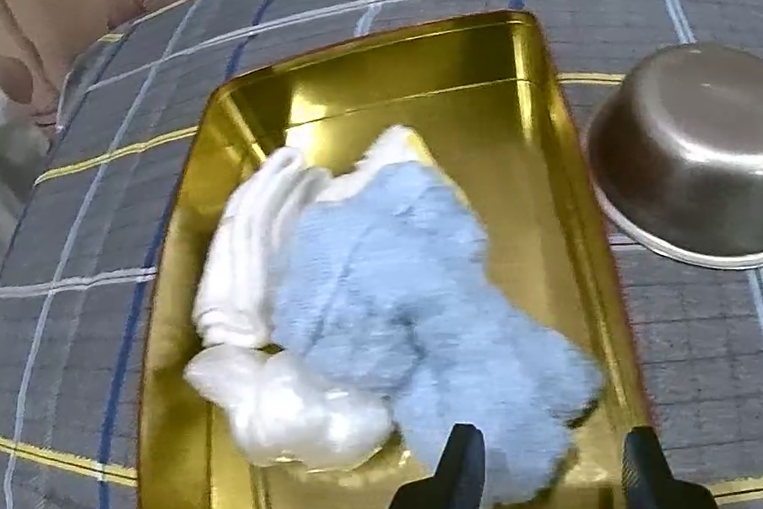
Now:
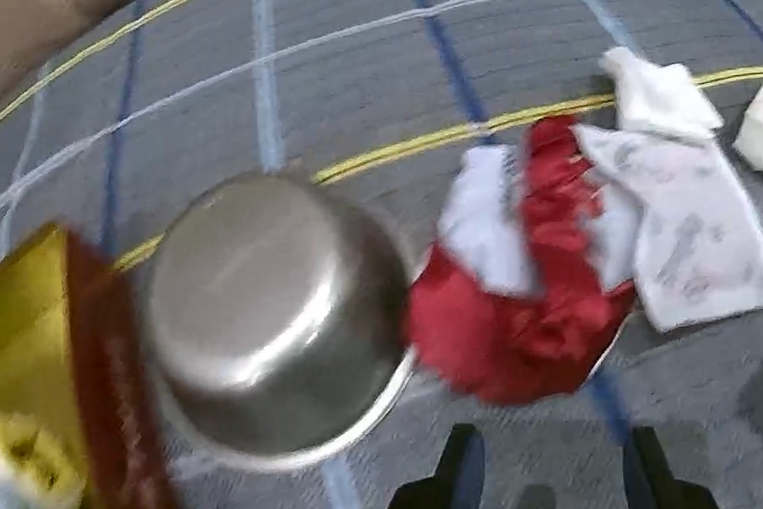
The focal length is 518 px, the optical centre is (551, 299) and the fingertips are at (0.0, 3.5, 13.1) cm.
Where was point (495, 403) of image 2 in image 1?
out of view
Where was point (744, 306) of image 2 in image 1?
out of view
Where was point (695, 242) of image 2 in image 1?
out of view
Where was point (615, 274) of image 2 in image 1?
out of view
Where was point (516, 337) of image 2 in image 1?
out of view
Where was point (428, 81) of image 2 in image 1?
out of view
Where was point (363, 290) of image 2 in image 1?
out of view
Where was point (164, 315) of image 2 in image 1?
[661, 106]
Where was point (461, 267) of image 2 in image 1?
out of view
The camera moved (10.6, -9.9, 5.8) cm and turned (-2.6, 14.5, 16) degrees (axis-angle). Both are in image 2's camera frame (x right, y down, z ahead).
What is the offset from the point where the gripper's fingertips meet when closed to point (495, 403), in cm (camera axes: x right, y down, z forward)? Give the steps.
In image 1: out of view, so can't triangulate
Depth: about 18.5 cm
Right of the camera = (x - centre x) * depth / focal length = (495 - 551) * 18.5 / 518 = -2.0 cm
Down from the camera = (y - centre y) * depth / focal length = (403 - 299) * 18.5 / 518 = 3.7 cm
From the fingertips = (right, down, depth) - fingertips = (-2.0, 3.7, 18.5) - (0.0, 3.5, 13.1) = (-2.0, 0.2, 5.4) cm
Between the fingers? no
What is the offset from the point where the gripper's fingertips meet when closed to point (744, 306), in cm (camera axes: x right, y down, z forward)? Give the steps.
In image 1: out of view, so can't triangulate
Depth: about 20.2 cm
Right of the camera: about 7.9 cm
Down from the camera: about 0.3 cm
From the fingertips = (right, down, depth) - fingertips = (7.9, 0.3, 20.2) - (0.0, 3.5, 13.1) = (7.9, -3.2, 7.1) cm
Between the fingers? no
